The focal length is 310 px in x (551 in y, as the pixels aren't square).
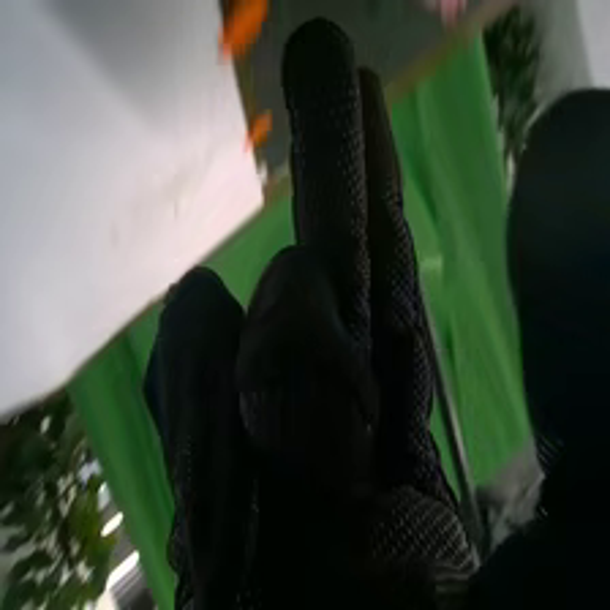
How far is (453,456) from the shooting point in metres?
1.46

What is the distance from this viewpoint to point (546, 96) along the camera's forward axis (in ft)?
8.28

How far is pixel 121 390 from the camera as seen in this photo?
1.35m

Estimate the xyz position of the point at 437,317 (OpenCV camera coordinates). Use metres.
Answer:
(0.598, 0.038, 1.423)

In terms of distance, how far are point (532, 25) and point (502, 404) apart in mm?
2039

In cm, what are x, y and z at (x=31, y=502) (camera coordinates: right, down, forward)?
(-220.2, 89.4, 243.1)

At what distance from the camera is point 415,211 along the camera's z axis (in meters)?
1.40

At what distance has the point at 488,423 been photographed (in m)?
1.46

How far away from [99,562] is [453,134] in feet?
10.77

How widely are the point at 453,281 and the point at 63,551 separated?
3230mm

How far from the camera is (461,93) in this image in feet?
4.46

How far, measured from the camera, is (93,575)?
2.68 meters

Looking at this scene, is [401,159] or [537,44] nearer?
[401,159]

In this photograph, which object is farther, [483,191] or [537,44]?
[537,44]

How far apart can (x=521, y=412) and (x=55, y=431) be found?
3360 mm

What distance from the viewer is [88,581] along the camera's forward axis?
2.68 metres

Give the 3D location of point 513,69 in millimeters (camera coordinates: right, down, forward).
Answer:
(1685, -1078, 2501)

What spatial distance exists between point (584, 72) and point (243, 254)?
2.68 meters

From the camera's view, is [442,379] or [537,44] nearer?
[442,379]

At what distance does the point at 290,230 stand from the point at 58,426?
8.230ft

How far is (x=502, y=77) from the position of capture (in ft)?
8.23
